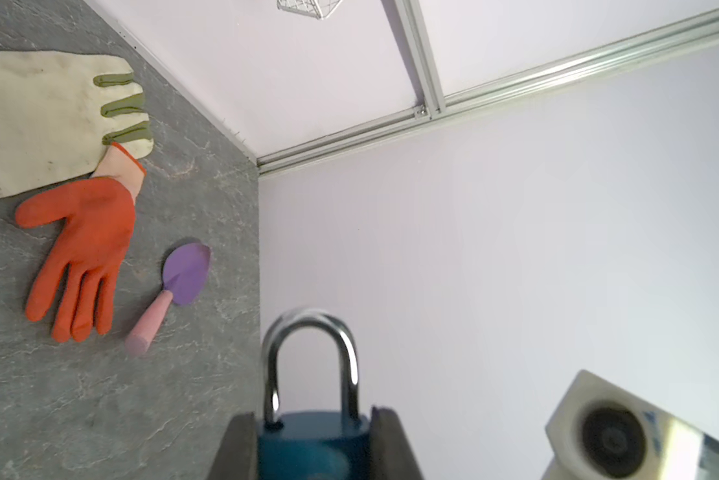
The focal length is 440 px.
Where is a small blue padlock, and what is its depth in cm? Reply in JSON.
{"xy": [311, 445], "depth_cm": 8.1}
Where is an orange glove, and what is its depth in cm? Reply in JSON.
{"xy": [95, 204], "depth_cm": 48.1}
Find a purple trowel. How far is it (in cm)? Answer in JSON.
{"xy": [186, 269], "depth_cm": 61.9}
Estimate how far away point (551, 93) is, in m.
0.801
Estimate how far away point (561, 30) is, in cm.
72.6
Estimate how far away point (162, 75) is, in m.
0.701
